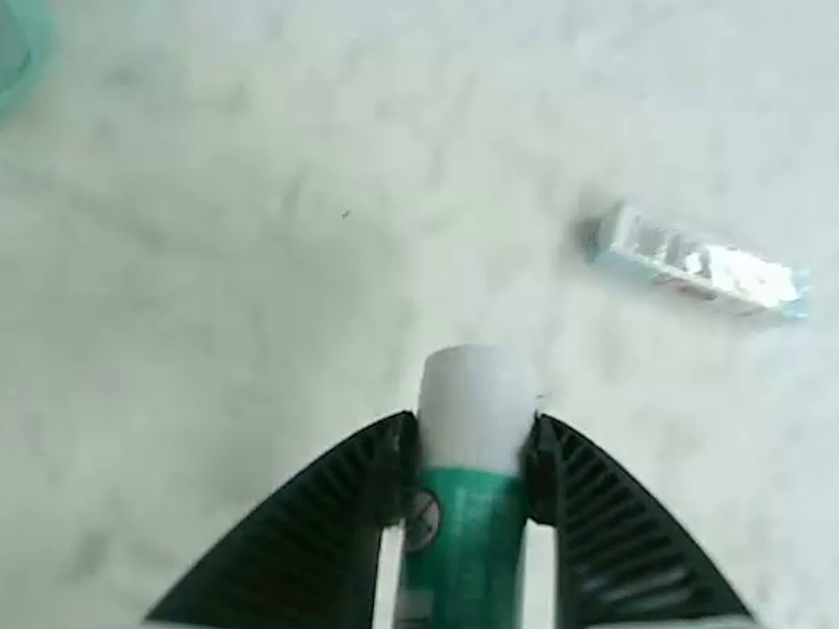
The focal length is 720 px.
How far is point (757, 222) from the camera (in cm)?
22.3
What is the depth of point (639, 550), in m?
0.094
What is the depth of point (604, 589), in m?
0.087
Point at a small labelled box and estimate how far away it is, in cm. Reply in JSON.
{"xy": [698, 269], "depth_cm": 20.6}
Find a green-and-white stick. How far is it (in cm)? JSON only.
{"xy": [472, 398], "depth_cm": 12.5}
